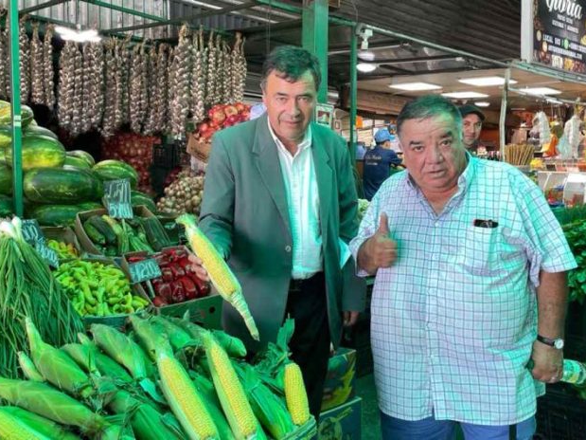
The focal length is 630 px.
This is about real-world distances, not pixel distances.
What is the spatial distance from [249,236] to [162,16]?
20.7 feet

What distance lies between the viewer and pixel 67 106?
611 cm

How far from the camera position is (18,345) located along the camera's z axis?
2.13 metres

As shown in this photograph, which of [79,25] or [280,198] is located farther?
[79,25]

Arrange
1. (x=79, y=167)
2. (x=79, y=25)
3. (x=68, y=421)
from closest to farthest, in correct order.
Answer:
1. (x=68, y=421)
2. (x=79, y=167)
3. (x=79, y=25)

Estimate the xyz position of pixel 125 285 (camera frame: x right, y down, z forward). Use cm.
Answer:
(-94, 37, 350)

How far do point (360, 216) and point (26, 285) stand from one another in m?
3.65

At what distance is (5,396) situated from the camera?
1713mm

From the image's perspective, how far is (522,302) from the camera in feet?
8.02

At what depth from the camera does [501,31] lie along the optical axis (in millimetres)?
13600

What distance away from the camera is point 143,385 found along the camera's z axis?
1.77 m

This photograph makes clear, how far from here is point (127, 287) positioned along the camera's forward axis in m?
3.50

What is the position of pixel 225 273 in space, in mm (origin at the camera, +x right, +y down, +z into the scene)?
(-218, 173, 2033)

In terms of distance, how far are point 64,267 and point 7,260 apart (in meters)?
1.22

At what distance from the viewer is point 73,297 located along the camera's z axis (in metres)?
3.24

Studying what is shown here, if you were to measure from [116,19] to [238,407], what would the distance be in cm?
715

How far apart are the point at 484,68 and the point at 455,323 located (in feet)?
26.4

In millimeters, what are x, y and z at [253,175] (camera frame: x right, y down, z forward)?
(-164, -181, 2581)

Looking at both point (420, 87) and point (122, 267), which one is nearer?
point (122, 267)

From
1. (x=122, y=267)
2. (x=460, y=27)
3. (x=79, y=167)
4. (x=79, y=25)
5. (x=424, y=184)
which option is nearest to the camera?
(x=424, y=184)

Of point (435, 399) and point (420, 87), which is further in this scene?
point (420, 87)

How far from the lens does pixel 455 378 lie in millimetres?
2458

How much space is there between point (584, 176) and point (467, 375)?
8.88 m
